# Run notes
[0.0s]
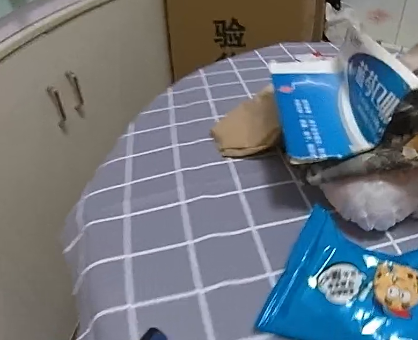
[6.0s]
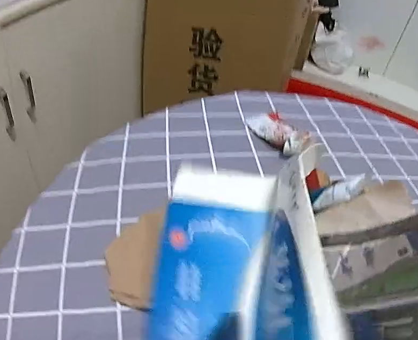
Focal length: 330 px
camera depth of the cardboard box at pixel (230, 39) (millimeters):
903
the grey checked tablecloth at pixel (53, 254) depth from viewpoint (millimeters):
206
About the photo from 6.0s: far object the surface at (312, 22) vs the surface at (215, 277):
surface at (312, 22)
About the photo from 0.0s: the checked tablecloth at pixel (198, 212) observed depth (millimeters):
209
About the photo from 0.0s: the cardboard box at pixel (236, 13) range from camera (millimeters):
962
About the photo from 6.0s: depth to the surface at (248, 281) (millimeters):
141
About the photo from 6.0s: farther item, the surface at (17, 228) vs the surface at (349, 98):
surface at (349, 98)
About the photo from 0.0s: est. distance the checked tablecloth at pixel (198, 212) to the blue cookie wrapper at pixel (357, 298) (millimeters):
112
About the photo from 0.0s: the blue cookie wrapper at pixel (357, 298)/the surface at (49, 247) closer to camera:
blue cookie wrapper at pixel (357, 298)
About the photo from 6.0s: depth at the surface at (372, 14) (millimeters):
1273
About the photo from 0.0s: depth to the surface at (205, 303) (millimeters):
159
